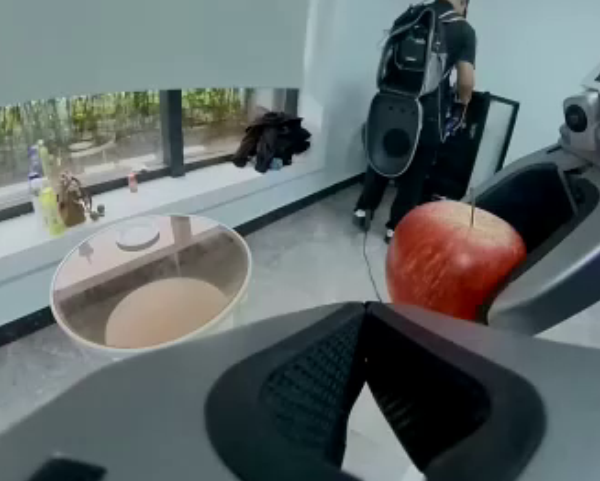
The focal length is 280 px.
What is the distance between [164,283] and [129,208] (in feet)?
1.708

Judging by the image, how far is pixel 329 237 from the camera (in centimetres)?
191.6

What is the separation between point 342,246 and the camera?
183.6cm

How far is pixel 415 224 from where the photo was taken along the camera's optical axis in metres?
0.120

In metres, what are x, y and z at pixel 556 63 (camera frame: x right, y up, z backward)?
(2.068, 1.363, -1.324)

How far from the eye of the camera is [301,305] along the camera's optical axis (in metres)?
1.425

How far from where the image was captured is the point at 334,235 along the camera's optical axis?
194.1 centimetres

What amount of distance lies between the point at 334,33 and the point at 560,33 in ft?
6.333

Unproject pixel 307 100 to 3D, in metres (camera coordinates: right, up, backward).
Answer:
(0.024, 1.060, -1.943)

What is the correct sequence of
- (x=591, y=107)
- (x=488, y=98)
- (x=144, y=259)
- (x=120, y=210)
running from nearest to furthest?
(x=591, y=107) → (x=144, y=259) → (x=120, y=210) → (x=488, y=98)

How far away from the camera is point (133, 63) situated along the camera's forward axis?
108.6 centimetres

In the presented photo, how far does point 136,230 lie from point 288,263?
87.6 centimetres

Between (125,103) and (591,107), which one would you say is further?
(125,103)

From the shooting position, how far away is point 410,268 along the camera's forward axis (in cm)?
11.6

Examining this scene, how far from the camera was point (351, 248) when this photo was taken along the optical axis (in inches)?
72.02

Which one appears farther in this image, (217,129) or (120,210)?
(217,129)

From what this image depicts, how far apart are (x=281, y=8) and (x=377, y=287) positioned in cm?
186.2

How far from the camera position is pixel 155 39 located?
108.8 centimetres

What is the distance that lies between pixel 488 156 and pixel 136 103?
8.196 feet

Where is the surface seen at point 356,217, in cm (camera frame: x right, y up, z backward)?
(42.0, 16.5, -204.6)

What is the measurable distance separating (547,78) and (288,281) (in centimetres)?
256.7

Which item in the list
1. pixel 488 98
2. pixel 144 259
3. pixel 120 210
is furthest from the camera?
pixel 488 98
